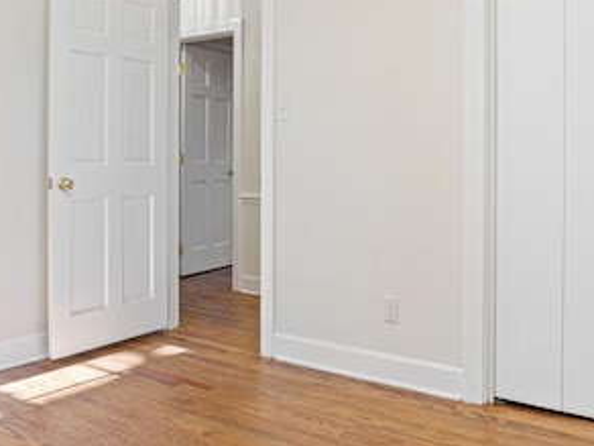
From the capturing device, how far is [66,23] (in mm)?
3559

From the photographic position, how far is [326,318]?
11.5ft

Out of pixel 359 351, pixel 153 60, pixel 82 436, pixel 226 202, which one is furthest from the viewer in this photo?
pixel 226 202

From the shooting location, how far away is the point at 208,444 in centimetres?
259

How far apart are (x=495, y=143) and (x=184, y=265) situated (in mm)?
4112

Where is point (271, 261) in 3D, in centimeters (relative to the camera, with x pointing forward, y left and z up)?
(370, 13, -21)

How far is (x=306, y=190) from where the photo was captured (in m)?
3.55

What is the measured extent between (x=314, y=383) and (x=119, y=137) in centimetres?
178

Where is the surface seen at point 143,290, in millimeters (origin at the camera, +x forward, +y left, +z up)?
(4086, 915, -395)

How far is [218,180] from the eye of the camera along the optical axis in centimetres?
681

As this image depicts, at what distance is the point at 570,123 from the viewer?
8.94 feet

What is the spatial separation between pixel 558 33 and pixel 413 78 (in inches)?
26.7

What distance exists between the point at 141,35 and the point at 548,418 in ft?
9.83

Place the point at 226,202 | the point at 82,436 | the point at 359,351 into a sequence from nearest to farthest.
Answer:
the point at 82,436
the point at 359,351
the point at 226,202

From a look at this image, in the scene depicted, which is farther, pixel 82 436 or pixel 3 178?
pixel 3 178

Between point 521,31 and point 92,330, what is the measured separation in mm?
2738

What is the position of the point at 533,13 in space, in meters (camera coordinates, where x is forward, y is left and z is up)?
(2.78, -1.03, 0.91)

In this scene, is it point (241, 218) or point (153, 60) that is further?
point (241, 218)

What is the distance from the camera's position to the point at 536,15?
9.11 ft

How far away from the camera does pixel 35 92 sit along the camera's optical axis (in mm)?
3640

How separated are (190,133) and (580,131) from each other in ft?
14.4

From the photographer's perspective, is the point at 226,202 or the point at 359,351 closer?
the point at 359,351

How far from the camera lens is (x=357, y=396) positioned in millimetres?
3120
